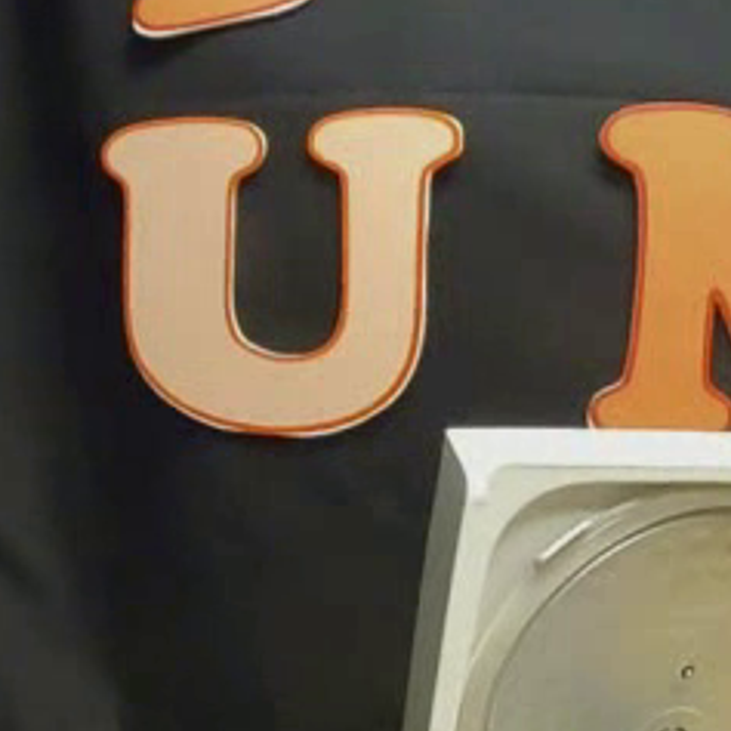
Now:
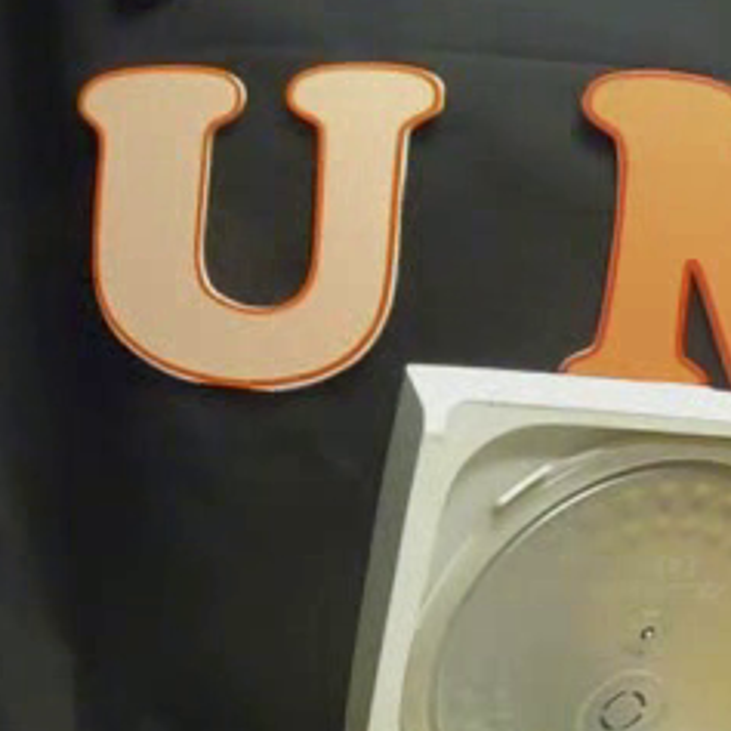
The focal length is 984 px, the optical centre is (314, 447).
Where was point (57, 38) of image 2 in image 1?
[75, 92]
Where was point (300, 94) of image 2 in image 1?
[321, 141]
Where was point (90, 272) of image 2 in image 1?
[123, 327]
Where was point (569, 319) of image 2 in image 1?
[596, 354]
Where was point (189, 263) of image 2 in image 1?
[220, 314]
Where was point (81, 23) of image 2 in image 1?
[99, 75]
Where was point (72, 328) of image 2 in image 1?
[107, 382]
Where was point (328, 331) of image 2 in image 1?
[360, 377]
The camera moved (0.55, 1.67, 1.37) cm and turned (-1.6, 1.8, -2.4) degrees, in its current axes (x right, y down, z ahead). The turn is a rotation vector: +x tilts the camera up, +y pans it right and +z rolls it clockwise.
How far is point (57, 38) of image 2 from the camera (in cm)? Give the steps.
Same point in image 1: (75, 92)
Lens distortion: too large to triangulate
Estimated depth ≈ 85.8 cm
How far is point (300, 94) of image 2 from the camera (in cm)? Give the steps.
Same point in image 1: (321, 141)
Lens distortion: too large to triangulate
Estimated depth ≈ 79.0 cm
